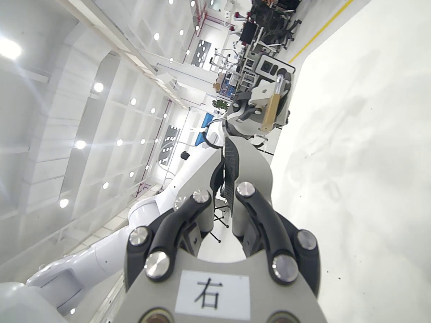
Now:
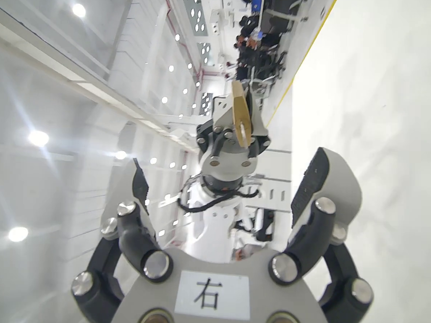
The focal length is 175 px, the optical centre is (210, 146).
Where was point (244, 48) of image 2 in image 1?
[259, 2]
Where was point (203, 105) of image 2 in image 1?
[198, 54]
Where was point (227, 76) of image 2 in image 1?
[232, 28]
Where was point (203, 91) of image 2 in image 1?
[201, 38]
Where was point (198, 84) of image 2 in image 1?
[197, 27]
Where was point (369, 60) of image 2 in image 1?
[376, 68]
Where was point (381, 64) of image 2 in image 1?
[385, 75]
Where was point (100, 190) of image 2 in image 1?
[73, 120]
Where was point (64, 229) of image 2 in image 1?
[32, 153]
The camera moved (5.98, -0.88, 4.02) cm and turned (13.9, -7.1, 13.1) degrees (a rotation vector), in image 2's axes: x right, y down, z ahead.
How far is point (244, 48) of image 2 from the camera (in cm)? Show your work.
Match in image 1: (259, 2)
Lens distortion: too large to triangulate
Estimated depth ≈ 409.1 cm
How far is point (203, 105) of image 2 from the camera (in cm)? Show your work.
Match in image 1: (198, 54)
Lens distortion: small
With the camera's turn undone = (198, 54) rotated by (-13.9, 7.1, -13.1) degrees = (206, 105)
Disparity in x = 206 - 203 = 3 px, too small to triangulate
Estimated depth ≈ 619.0 cm
